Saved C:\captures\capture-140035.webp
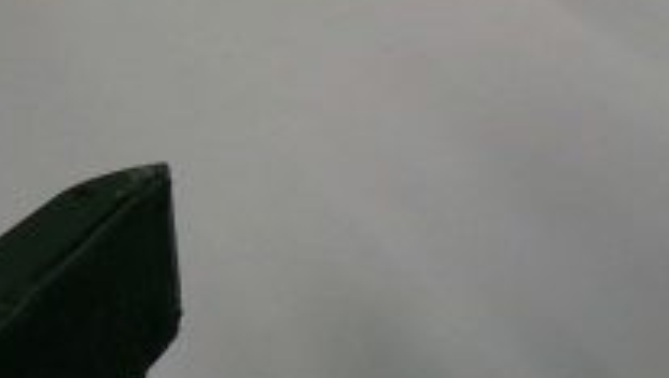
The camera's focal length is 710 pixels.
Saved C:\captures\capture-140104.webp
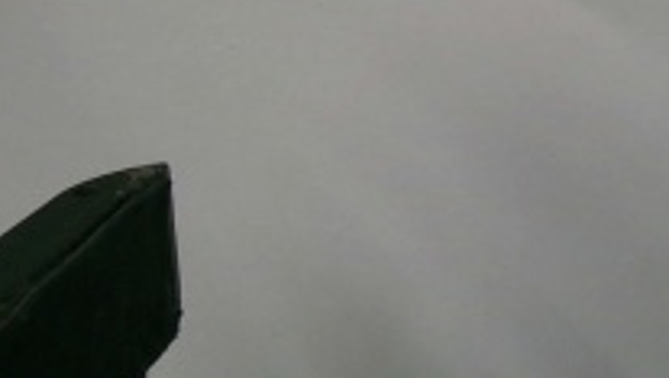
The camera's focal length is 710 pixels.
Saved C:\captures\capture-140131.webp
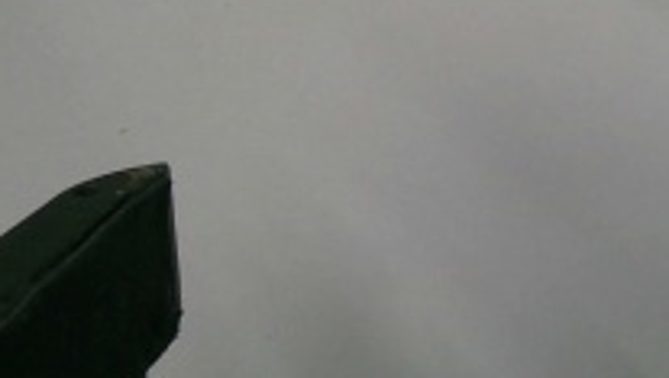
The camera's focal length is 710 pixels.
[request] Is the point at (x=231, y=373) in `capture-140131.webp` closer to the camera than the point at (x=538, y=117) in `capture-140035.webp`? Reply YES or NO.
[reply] YES
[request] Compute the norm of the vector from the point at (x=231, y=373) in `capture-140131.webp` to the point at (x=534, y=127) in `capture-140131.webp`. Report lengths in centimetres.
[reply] 8.5
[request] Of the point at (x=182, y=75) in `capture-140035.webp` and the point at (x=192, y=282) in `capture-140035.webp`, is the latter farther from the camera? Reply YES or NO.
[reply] NO
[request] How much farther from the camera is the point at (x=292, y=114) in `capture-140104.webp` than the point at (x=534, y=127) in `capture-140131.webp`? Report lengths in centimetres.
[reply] 3.2
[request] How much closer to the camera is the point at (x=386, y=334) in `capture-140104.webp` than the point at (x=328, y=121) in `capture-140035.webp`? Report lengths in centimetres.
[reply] 4.1
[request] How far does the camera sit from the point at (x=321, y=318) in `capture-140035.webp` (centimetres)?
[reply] 15.8
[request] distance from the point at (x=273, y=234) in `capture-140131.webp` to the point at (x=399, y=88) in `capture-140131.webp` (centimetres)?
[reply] 4.8
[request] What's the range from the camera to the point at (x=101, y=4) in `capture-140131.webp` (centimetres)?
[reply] 22.1
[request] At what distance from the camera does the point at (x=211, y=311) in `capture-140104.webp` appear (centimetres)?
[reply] 16.3
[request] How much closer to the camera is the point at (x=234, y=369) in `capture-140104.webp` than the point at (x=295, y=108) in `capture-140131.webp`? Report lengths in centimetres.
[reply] 2.5
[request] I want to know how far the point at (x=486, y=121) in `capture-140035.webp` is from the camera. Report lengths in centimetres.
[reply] 17.6
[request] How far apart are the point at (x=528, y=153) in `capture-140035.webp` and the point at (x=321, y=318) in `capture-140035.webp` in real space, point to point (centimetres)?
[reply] 6.2
